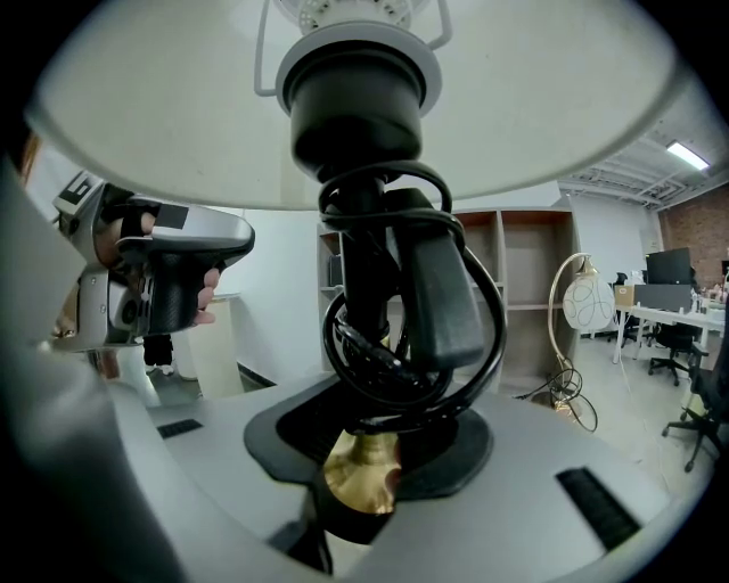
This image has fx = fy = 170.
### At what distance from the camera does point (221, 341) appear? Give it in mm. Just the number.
818

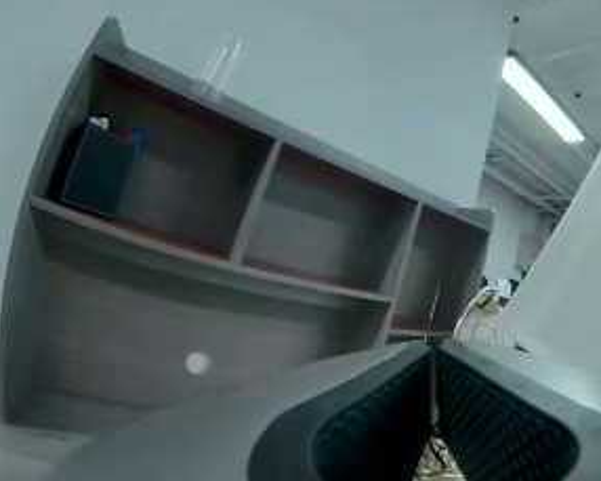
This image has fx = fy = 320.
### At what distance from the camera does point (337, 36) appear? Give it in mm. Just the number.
633

